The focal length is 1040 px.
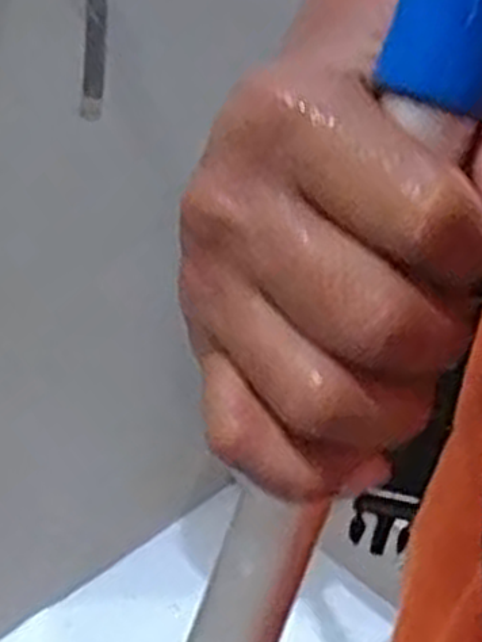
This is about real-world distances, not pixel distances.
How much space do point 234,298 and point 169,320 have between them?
4.129ft

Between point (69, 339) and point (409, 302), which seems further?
point (69, 339)

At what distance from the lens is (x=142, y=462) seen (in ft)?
5.050

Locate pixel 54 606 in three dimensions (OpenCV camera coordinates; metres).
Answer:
(-0.275, 0.421, 1.491)

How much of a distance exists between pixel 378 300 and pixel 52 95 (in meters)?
0.993

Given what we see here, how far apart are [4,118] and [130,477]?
62.0cm

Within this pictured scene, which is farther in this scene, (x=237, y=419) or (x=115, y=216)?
(x=115, y=216)

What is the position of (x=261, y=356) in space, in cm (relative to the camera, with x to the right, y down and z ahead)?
(0.5, 0.8, 23.9)

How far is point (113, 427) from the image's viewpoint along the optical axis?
149.2cm

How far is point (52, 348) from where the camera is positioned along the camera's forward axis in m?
1.371

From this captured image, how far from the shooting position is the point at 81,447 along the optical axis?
147.2cm

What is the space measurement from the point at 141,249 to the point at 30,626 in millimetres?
570

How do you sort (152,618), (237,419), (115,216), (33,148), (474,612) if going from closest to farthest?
(237,419)
(474,612)
(33,148)
(115,216)
(152,618)

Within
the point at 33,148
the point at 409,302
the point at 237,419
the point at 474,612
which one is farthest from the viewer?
the point at 33,148

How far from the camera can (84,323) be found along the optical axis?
4.562 ft

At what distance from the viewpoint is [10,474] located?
1.410m

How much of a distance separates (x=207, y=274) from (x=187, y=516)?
140.3cm

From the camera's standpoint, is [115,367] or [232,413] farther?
[115,367]

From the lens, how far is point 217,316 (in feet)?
0.806

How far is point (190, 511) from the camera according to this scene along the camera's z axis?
5.304ft

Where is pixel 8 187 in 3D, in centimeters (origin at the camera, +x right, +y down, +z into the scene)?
(-26.7, -15.3, 119.0)

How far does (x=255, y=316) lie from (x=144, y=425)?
51.20 inches

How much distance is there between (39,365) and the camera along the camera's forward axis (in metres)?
1.366
